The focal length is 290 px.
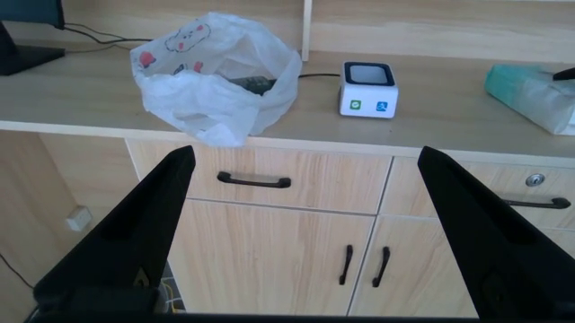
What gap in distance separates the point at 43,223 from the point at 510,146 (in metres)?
1.502

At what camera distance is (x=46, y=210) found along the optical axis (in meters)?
1.159

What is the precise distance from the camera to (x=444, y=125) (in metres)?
0.505

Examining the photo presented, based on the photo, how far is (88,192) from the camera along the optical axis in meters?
1.252

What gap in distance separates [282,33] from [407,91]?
0.384 meters

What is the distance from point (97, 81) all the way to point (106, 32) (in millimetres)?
304

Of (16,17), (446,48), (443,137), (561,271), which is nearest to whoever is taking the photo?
(561,271)

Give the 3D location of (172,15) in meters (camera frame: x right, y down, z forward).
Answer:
(-0.317, -0.419, 0.794)

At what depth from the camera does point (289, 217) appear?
558mm

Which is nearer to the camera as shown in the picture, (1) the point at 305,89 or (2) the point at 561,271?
(2) the point at 561,271

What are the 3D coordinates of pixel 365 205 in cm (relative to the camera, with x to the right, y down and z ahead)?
(13.2, 6.2, 52.1)

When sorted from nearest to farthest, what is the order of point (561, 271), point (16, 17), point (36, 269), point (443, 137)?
point (561, 271) → point (443, 137) → point (16, 17) → point (36, 269)

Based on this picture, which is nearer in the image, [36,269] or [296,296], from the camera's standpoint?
[296,296]

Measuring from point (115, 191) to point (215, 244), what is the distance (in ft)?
2.723

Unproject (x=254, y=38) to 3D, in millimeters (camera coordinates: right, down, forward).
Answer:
(-69, -261, 582)

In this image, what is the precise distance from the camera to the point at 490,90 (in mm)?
609

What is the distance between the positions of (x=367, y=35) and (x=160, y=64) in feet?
1.758

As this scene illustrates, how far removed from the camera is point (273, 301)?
0.747 m

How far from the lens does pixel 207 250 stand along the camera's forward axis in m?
0.648

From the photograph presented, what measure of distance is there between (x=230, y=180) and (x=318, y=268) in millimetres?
290

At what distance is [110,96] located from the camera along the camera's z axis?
571 millimetres

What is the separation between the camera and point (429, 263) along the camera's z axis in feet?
1.955

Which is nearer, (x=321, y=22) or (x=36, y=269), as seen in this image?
(x=321, y=22)
